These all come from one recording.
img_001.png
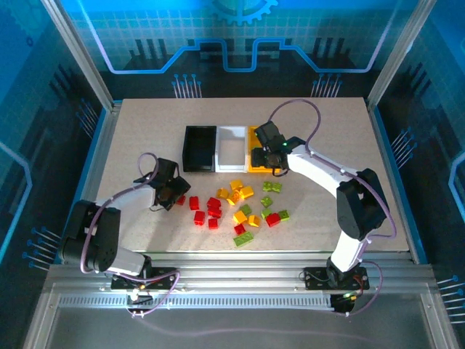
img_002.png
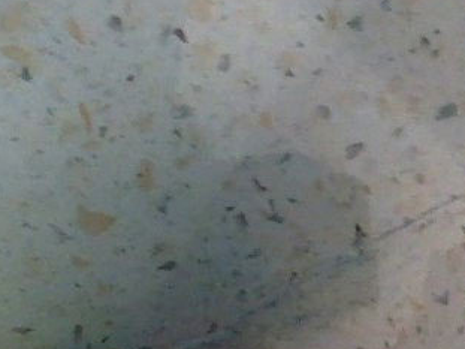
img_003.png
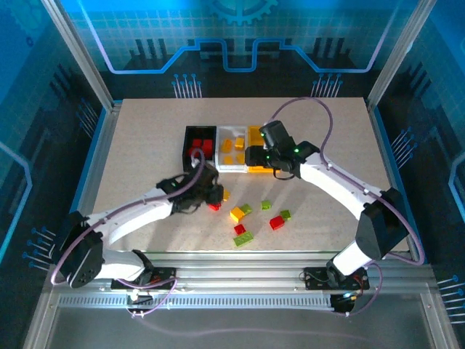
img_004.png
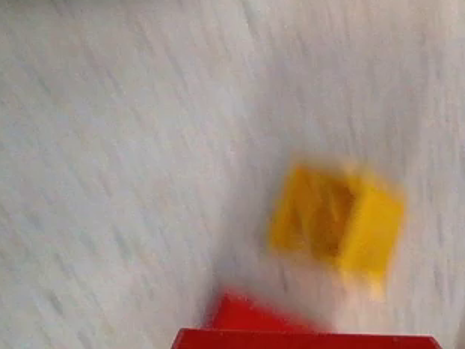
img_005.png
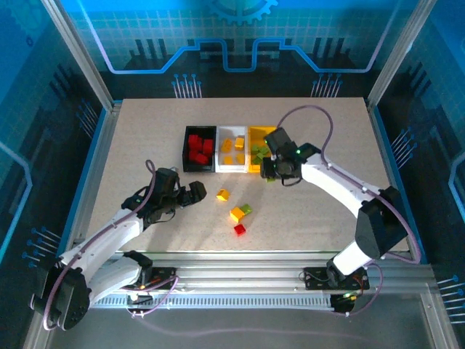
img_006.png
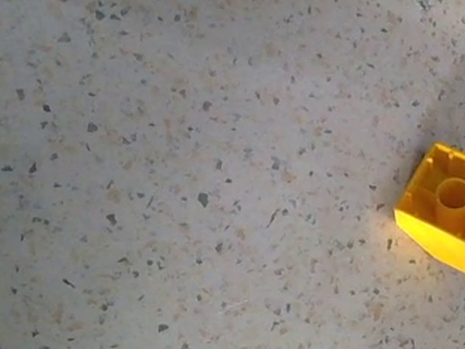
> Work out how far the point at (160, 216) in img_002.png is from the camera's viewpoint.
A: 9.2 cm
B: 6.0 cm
A
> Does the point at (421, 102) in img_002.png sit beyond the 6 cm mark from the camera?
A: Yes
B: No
A
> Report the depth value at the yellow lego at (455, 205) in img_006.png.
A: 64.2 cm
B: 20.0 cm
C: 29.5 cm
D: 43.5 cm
B
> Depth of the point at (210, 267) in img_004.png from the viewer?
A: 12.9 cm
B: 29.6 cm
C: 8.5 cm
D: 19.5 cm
D
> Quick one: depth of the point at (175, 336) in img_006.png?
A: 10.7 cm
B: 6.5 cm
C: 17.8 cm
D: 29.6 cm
C
